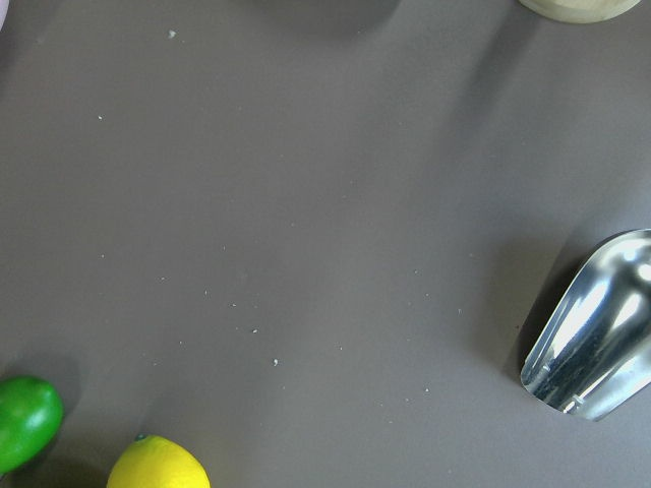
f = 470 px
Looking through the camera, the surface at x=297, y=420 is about 346 millimeters away.
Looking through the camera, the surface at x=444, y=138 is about 360 millimeters away.
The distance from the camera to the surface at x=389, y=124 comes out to 359 millimeters.
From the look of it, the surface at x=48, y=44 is 350 millimeters from the camera.
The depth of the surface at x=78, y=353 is 341 millimeters.
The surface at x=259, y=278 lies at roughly 349 millimeters from the camera.
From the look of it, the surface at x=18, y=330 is 339 millimeters from the camera.
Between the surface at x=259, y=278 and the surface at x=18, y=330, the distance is 177 millimeters.
